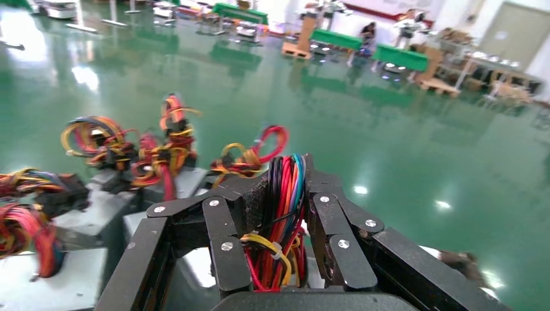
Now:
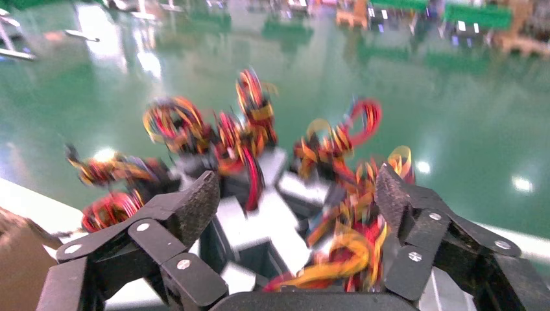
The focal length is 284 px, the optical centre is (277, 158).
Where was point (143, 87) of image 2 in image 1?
[75, 102]
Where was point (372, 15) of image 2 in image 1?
[315, 49]
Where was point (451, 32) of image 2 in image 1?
[382, 70]
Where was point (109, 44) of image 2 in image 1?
[37, 53]
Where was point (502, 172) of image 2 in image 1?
[426, 194]
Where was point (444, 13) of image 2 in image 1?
[375, 54]
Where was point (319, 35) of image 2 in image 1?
[266, 63]
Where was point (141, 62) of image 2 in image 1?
[76, 76]
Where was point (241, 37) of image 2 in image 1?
[189, 58]
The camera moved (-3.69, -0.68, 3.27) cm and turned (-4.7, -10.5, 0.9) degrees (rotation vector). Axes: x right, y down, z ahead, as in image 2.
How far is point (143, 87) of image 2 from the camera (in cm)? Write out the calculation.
Same point in image 1: (75, 102)
Lens distortion: small
Without the rotation = (75, 102) rotated by (4.7, 10.5, -0.9) degrees = (141, 87)
Parallax in x = 141 - 143 = -2 px, too small to triangulate
Depth ~ 280.7 cm
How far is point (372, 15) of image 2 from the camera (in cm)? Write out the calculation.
Same point in image 1: (315, 49)
Lens distortion: small
Without the rotation = (315, 49) rotated by (4.7, 10.5, -0.9) degrees = (370, 15)
Parallax in x = 370 - 372 = -2 px, too small to triangulate
Depth ~ 595.1 cm
